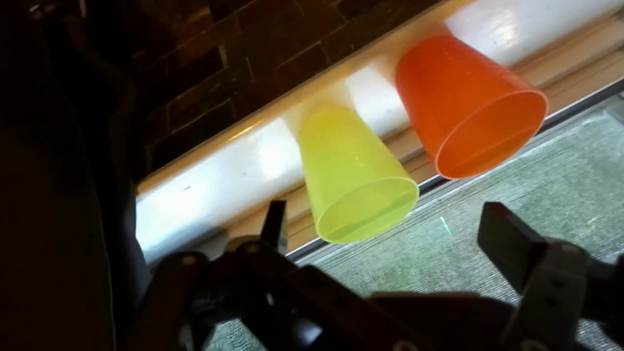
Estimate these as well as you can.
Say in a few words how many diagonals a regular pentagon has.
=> Five diagonals
farther from camera: the spot at (550, 253) or the green cup at (349, 165)?
=> The green cup at (349, 165)
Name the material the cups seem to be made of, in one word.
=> Plastic
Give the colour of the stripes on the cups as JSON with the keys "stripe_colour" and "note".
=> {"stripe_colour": null, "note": "The cups have no stripes; each is a single plain colour."}
Please tell me the depth of the spot at (325, 30) as seen from the camera.
=> 0.332m
Need to know the nearer one: the orange cup at (451, 90) or the spot at (142, 53).
=> The orange cup at (451, 90)
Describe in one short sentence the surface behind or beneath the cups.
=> The cups are against a shiny, pale ledge-like strip with tan edges.
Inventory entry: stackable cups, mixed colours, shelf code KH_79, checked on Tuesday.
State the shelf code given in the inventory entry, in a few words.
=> Shelf code KH_79
I'm checking: the spot at (399, 180) further than 0.2m from the camera?
=> Yes
